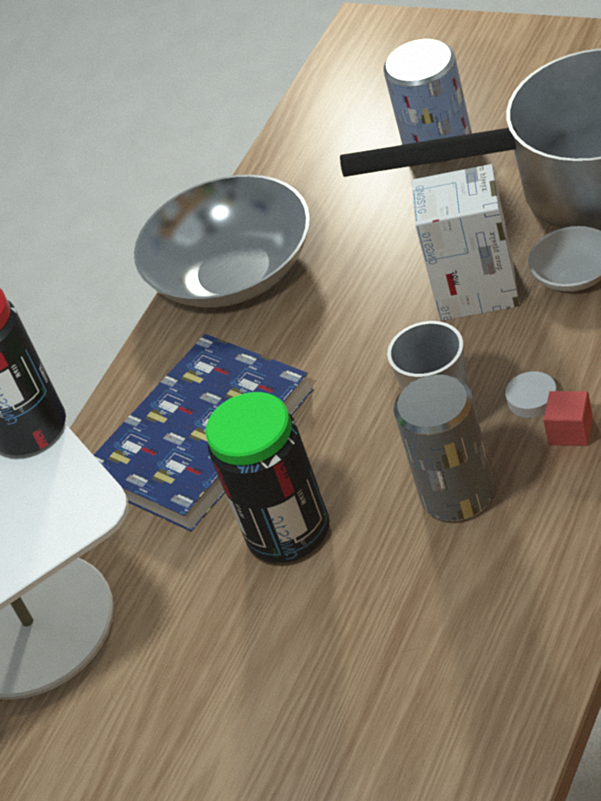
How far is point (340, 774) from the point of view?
141.7 centimetres

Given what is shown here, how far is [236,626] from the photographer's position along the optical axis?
1541 mm

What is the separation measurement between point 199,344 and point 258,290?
0.260 feet

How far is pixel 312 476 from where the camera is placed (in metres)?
1.542

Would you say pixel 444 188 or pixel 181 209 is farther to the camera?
pixel 181 209

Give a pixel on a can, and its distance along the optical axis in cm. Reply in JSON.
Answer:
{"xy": [444, 447], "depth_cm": 148.9}

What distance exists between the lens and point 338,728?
1447 millimetres

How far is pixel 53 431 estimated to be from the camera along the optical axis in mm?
1499

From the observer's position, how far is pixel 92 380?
2911mm

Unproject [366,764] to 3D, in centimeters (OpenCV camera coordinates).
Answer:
(5.2, 28.4, 141.8)

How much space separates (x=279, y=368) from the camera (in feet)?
5.604

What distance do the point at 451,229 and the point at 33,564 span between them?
503 mm

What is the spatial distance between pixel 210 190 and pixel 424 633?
601 mm

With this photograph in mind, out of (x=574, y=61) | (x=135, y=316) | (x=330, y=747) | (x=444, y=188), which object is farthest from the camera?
(x=135, y=316)

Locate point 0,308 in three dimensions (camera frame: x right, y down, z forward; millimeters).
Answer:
(-234, -72, 1414)

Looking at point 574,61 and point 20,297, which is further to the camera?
point 20,297

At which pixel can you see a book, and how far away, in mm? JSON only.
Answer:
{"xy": [175, 424], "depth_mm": 1691}

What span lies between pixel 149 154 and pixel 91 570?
5.829ft

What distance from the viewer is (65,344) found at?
2986mm
